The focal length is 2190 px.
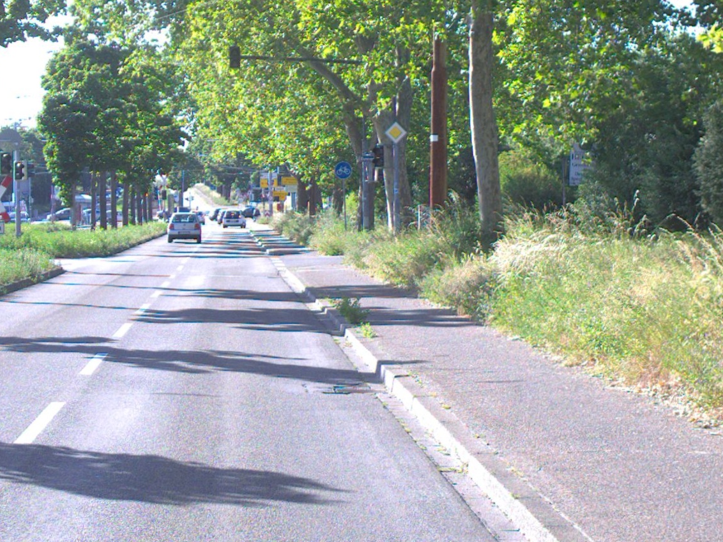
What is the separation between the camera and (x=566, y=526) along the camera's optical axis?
10.2 meters

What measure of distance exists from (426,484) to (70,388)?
21.5ft

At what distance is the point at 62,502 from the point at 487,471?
277 centimetres

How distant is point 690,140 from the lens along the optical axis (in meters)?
47.3

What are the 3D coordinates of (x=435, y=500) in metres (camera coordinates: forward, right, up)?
(11.79, 0.40, -1.22)

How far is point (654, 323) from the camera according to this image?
17370 mm

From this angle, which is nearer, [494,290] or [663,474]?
[663,474]

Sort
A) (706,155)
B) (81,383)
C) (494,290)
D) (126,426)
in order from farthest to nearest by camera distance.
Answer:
(706,155) > (494,290) > (81,383) > (126,426)

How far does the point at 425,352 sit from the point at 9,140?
115ft

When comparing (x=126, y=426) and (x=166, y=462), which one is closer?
(x=166, y=462)

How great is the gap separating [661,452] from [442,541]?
3.22 metres

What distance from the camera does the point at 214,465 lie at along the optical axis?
13223 mm

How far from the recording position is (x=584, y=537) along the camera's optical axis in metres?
10.1

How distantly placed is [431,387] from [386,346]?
5313 millimetres

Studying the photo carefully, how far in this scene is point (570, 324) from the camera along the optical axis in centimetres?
2122

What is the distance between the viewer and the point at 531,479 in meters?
12.1

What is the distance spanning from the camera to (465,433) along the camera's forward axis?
1455 cm

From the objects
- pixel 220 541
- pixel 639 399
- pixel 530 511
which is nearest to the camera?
pixel 220 541

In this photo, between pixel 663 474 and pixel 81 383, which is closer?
pixel 663 474

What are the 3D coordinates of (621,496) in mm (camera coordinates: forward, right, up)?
(11240, 1322, -1140)

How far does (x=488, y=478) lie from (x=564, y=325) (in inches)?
349

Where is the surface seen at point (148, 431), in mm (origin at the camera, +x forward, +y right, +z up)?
(15096, -1473, -1108)

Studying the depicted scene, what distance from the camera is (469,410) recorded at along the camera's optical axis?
16.2 m
